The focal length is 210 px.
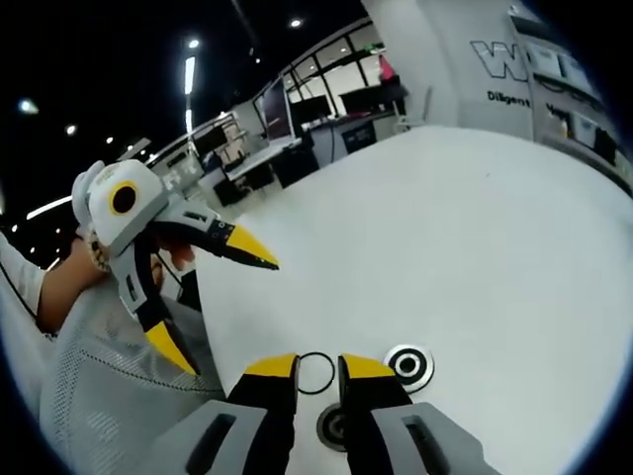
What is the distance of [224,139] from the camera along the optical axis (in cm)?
285.1

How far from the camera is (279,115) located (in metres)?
0.62

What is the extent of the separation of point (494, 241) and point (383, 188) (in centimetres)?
25.7

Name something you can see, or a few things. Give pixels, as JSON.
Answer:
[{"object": "wall sign", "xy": [492, 54]}]

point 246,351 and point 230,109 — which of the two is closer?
point 246,351

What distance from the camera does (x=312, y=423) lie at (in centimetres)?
13.3

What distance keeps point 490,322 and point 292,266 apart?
0.875ft

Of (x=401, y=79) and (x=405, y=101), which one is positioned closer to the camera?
(x=401, y=79)

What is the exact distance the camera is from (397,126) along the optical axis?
5.890 feet

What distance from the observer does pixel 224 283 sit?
1.092 feet

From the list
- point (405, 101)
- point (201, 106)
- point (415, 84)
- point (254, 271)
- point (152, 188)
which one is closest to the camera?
point (152, 188)

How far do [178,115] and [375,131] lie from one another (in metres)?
3.85

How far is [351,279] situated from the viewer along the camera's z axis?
25.1 centimetres

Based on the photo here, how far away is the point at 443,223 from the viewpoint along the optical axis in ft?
0.88

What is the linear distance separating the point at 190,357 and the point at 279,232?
0.31 meters

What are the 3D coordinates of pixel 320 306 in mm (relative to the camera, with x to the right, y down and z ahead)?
(2, 63, 234)

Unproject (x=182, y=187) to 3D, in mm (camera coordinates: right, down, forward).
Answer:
(-3099, -1441, 3841)

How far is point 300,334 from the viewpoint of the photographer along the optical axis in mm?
212
